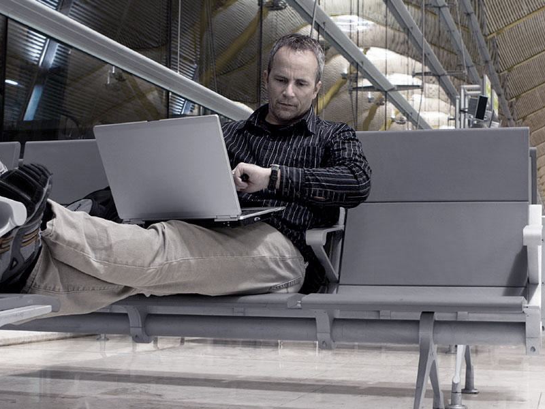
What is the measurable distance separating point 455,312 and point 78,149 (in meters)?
1.90

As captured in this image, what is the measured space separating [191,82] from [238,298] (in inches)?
190

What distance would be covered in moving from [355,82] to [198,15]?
16.1 ft

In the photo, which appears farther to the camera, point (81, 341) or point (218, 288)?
point (81, 341)

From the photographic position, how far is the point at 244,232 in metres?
2.58

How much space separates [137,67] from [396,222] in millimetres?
3904

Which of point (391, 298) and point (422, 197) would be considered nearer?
point (391, 298)

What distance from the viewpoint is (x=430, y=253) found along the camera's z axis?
2984 mm

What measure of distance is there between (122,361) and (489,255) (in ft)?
9.01

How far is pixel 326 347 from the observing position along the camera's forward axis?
2617 millimetres

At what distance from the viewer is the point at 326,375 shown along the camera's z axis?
4209mm

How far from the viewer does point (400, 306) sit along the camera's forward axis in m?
2.33

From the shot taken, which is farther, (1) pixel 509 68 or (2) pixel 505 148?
(1) pixel 509 68

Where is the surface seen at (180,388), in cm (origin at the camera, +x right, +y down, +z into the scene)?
(-42, 85, 374)

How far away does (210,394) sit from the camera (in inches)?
141

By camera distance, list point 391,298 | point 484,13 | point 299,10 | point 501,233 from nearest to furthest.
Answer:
point 391,298, point 501,233, point 299,10, point 484,13

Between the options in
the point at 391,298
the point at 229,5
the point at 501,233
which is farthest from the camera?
the point at 229,5

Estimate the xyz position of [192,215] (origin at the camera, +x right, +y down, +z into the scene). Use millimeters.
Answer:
(-243, 32, 2456)

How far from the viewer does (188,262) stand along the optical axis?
235 cm

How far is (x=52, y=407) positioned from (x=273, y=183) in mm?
1370

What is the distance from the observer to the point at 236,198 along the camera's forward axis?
7.76 ft

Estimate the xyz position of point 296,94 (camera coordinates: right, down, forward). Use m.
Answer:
(0.09, -0.40, 2.90)

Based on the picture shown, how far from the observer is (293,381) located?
3.98 metres
